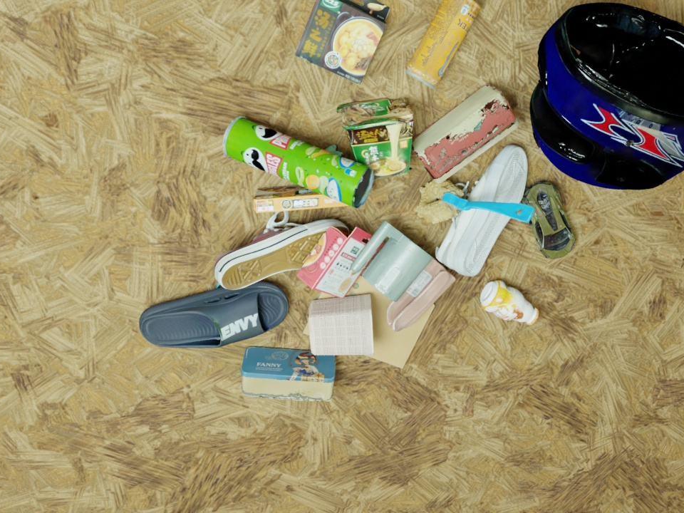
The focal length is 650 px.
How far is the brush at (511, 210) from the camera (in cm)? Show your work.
Edges: (415, 208), (534, 208)
Real size parallel to the image plane ≈ 19.2 cm
Apparent size = 534 − 415 = 119 px
Distance = focal length × real size ÷ apparent size = 650 × 19.2 ÷ 119 = 104.9 cm
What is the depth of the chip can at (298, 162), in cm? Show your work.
Edges: (225, 131), (370, 190)
Real size parallel to the image plane ≈ 24.6 cm
Apparent size = √((370 − 225)² + (190 − 131)²) = 157 px
Distance = focal length × real size ÷ apparent size = 650 × 24.6 ÷ 157 = 101.8 cm
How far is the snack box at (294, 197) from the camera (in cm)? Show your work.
Edges: (255, 211), (346, 205)
Real size parallel to the image plane ≈ 15.3 cm
Apparent size = √((346 − 255)² + (211 − 205)²) = 91 px
Distance = focal length × real size ÷ apparent size = 650 × 15.3 ÷ 91 = 109.3 cm
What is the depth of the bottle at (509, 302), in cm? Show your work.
Edges: (482, 289), (536, 319)
Real size parallel to the image plane ≈ 11.5 cm
Apparent size = √((536 − 482)² + (319 − 289)²) = 62 px
Distance = focal length × real size ÷ apparent size = 650 × 11.5 ÷ 62 = 120.6 cm
